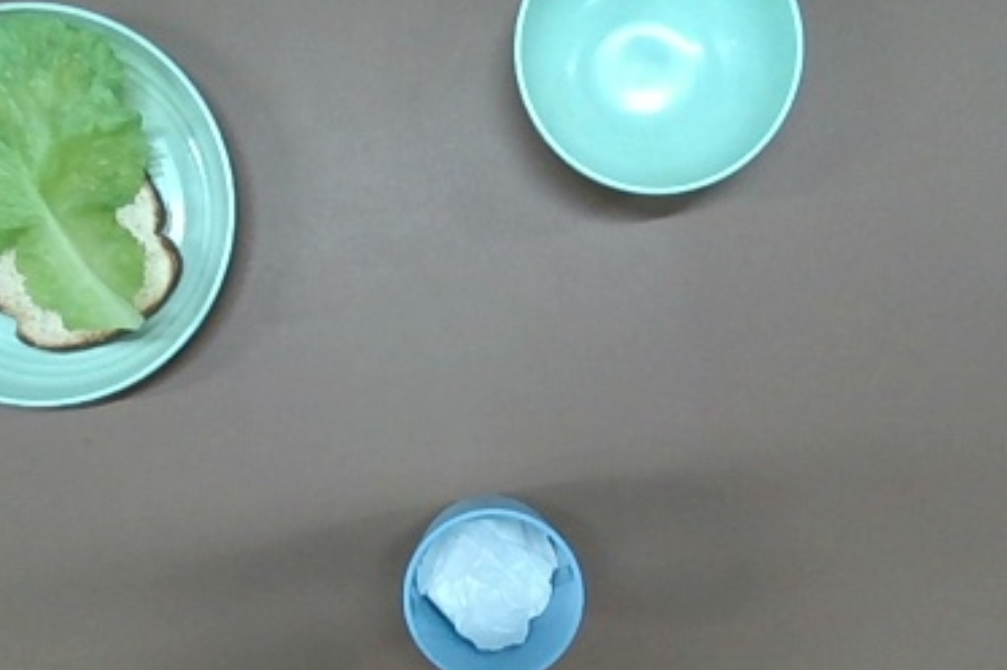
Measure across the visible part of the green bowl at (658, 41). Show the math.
True size ~ 13.7 cm
Edges: (515, 47), (803, 47)
Size in pixels = 803 - 515 = 288 px
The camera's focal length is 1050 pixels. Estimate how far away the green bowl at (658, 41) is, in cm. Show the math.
Depth = focal length * true size / size in pixels = 1050 * 13.7 / 288 = 49.9 cm
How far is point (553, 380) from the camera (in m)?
0.552
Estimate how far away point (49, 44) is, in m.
0.507
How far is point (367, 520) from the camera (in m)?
0.557
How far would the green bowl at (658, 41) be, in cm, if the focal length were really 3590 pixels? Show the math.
Depth = focal length * true size / size in pixels = 3590 * 13.7 / 288 = 170.8 cm
